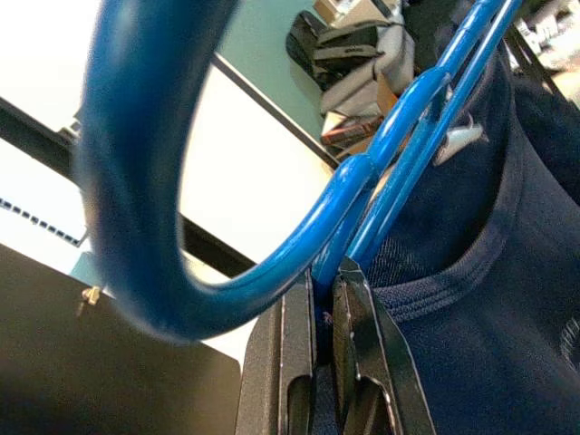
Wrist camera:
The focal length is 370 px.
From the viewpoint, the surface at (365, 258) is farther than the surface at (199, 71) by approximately 1.9 inches.
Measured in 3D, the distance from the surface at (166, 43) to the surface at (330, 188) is 1.7 inches.
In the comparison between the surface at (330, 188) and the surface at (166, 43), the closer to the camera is the surface at (166, 43).
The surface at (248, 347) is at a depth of 2.9 inches.
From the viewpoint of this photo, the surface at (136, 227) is 2.5 inches away.
